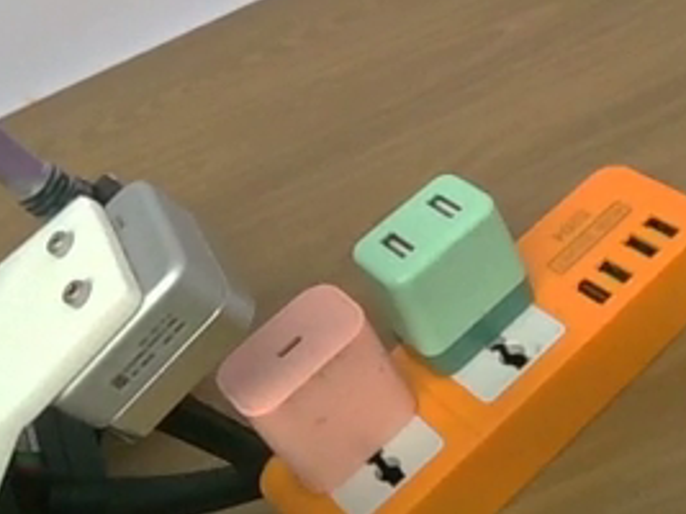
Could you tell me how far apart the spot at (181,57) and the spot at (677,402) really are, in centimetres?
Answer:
36.7 cm.
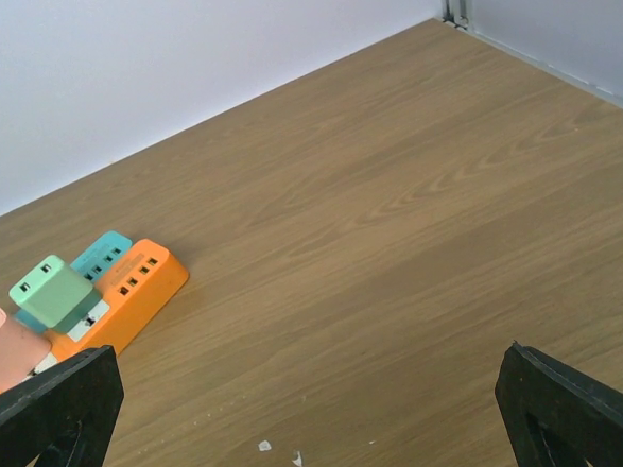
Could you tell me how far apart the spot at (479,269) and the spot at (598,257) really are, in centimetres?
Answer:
6.9 cm.
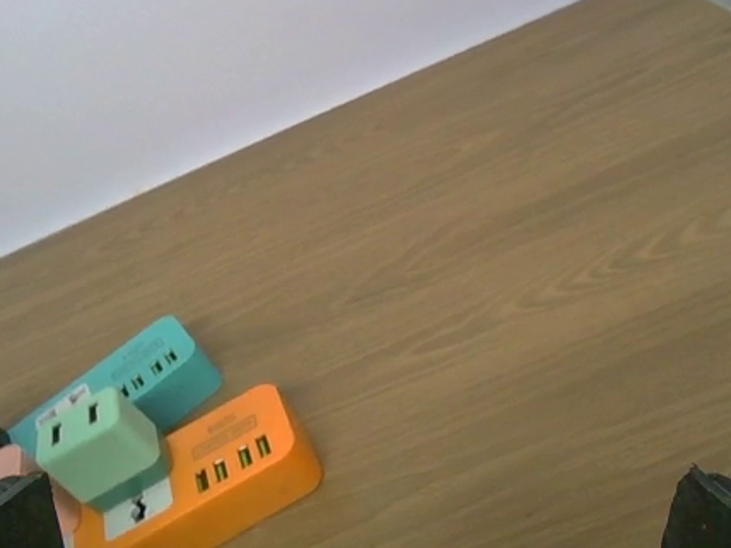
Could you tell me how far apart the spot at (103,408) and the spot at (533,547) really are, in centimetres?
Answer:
18.5 cm.
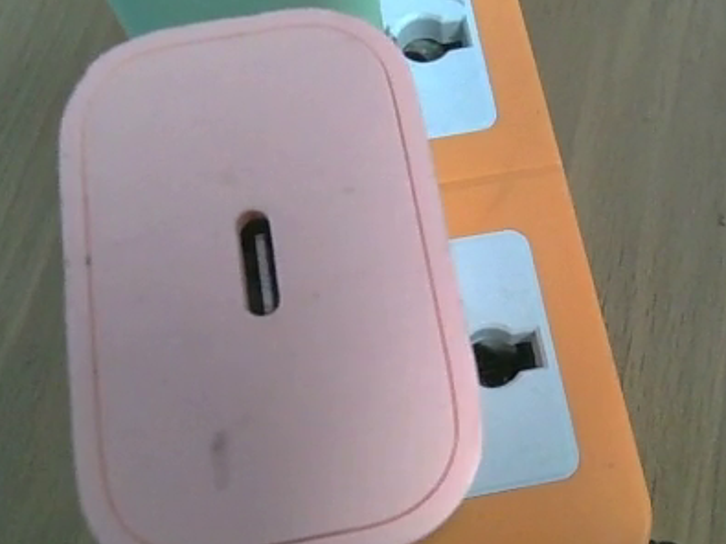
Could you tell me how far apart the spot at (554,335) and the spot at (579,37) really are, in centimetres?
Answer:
8.1 cm.
